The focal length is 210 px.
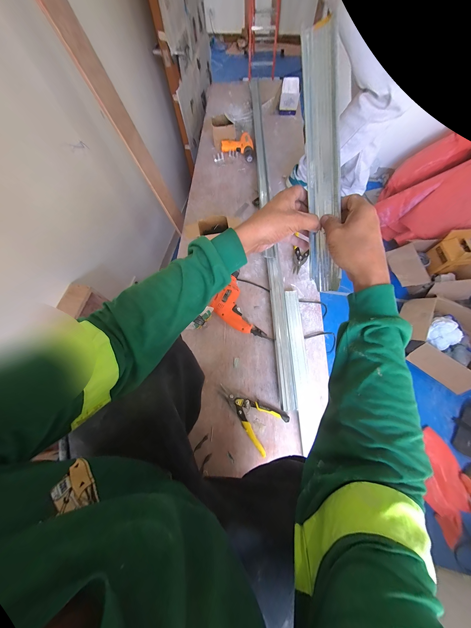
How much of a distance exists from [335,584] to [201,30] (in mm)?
2170

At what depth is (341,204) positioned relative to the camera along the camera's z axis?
0.345m

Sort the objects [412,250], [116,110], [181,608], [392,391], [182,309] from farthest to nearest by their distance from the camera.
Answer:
1. [412,250]
2. [116,110]
3. [182,309]
4. [392,391]
5. [181,608]

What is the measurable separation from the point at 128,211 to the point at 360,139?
125.8 centimetres

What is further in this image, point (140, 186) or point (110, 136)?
point (140, 186)

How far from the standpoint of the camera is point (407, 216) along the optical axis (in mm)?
1601

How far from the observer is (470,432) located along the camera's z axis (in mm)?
1160

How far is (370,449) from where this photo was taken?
242 millimetres

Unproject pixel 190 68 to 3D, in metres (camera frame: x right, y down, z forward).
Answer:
(-0.251, -1.367, 1.160)

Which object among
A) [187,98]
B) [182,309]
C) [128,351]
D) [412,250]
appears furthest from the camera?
[412,250]

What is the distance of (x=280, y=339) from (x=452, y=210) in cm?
168.1

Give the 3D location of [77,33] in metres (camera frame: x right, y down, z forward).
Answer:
(-0.456, -0.810, 0.603)

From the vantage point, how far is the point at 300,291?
2.709 ft

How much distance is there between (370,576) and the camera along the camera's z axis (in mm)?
157

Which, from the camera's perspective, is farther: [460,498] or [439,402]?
[439,402]

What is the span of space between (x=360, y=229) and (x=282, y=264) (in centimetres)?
59.0

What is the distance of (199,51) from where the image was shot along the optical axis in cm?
129.7

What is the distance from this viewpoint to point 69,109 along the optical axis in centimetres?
78.1

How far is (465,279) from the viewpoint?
137.6 centimetres

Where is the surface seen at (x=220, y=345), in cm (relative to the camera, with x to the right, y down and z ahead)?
(-5.5, 11.8, 78.0)

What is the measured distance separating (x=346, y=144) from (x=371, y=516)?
99.8 centimetres

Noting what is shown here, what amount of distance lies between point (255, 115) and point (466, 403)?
7.027 ft

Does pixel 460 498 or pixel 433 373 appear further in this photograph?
pixel 433 373
